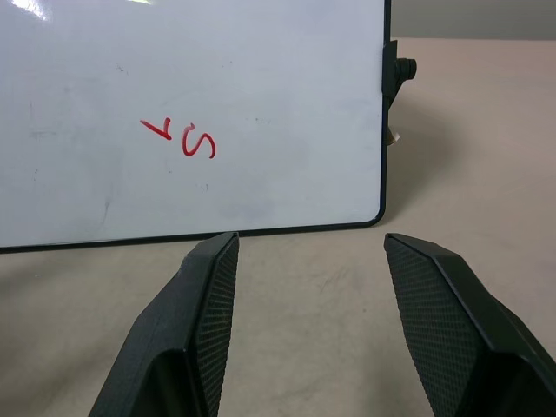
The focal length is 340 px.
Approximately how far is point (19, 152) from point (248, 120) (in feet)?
0.502

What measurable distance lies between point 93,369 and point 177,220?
0.105 meters

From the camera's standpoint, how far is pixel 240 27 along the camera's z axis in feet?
0.689

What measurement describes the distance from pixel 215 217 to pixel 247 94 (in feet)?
0.287

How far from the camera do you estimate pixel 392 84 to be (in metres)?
0.227

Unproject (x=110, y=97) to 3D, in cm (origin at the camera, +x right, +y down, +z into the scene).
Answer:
(-10.5, -7.1, 21.9)

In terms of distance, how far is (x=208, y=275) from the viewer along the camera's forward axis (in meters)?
0.071

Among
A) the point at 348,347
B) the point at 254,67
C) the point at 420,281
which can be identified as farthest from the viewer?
the point at 254,67

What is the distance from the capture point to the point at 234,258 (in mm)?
94

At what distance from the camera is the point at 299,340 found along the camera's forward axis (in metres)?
0.180

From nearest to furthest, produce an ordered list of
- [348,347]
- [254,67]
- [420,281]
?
1. [420,281]
2. [348,347]
3. [254,67]

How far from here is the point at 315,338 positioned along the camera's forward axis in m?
0.181

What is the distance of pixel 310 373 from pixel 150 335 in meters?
0.126

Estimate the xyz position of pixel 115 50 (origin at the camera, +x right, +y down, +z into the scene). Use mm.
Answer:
(-98, -98, 211)

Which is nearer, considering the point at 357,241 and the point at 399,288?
the point at 399,288

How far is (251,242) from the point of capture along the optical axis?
0.241 meters

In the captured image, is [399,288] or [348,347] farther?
[348,347]

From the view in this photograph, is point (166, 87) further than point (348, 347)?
Yes

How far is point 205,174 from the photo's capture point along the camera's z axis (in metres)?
0.237

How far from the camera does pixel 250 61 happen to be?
0.711 feet

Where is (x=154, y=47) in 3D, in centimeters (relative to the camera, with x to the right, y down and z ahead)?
(-7.4, -10.0, 21.1)

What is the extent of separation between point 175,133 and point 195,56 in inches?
2.00

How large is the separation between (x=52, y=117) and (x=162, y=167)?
7.5 centimetres
